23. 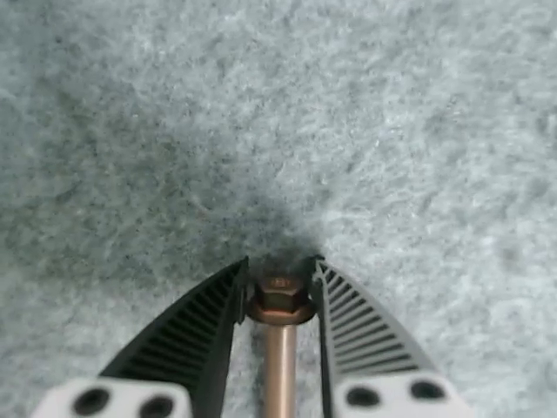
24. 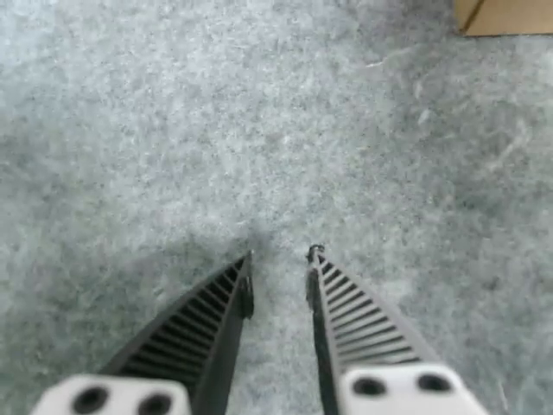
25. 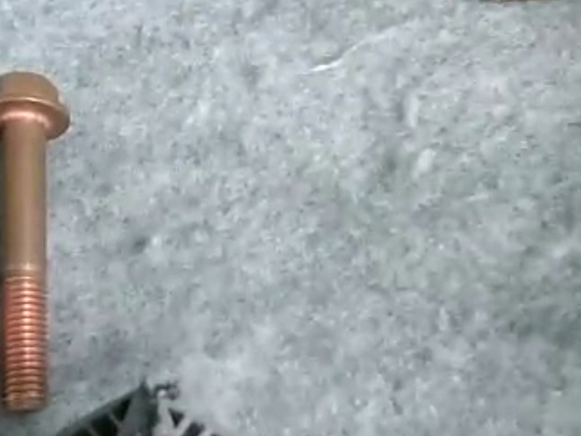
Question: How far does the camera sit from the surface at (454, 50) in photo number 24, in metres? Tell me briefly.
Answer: The camera is 0.184 metres from the surface at (454, 50) in photo number 24.

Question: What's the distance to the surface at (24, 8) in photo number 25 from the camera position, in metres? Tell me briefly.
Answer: The depth is 0.203 metres.

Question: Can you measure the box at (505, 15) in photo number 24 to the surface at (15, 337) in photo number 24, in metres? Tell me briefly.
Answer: I'd say 0.240 metres.

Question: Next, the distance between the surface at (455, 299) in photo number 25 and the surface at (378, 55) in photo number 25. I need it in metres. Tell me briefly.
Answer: Roughly 0.064 metres.

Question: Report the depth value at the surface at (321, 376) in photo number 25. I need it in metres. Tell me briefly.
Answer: Estimated at 0.167 metres.

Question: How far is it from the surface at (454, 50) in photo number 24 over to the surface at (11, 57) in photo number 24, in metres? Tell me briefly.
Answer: That's roughly 0.211 metres.

